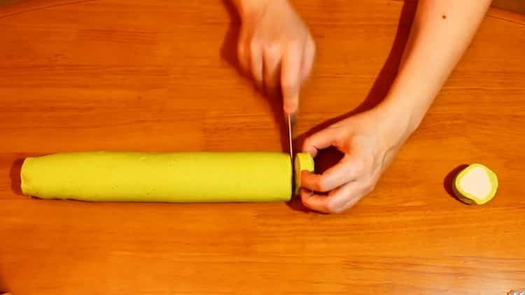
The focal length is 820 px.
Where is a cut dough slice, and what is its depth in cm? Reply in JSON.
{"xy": [475, 184], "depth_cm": 108.8}
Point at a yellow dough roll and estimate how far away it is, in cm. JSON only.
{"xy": [159, 177], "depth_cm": 108.7}
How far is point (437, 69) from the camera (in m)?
1.124
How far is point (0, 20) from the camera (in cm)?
120.0
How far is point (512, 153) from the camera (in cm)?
113.1
